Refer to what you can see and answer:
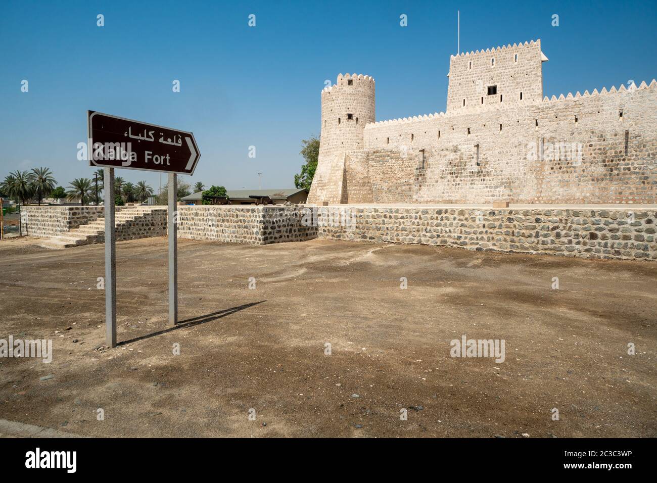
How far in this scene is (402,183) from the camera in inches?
1066

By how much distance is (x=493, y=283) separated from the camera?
7.54 metres

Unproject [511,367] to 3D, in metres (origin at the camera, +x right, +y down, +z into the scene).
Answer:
(1.80, 1.24, 3.65)

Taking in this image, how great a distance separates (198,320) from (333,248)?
794 centimetres

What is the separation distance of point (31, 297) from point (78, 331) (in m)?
2.80

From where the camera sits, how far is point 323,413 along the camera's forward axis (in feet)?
9.36

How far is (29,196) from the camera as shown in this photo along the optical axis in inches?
2377

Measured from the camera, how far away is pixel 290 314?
5473 millimetres

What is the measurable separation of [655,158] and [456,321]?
19.4m

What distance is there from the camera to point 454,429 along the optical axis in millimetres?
2643

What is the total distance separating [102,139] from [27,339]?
2.58m

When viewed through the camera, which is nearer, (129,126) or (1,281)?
(129,126)

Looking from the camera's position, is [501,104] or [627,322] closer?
[627,322]

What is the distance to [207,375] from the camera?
3.48 m

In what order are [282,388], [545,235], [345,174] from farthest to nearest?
[345,174], [545,235], [282,388]

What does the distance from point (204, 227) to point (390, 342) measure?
44.4ft

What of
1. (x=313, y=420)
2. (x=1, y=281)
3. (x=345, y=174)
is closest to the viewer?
(x=313, y=420)

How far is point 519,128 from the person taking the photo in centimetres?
2172

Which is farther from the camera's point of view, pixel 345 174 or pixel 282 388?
pixel 345 174

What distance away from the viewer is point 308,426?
106 inches

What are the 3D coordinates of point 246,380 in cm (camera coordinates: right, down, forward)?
(-75, 127, 339)

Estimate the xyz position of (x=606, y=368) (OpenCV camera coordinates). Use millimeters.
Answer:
(2707, 1239, 3609)

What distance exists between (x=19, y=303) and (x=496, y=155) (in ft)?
76.9
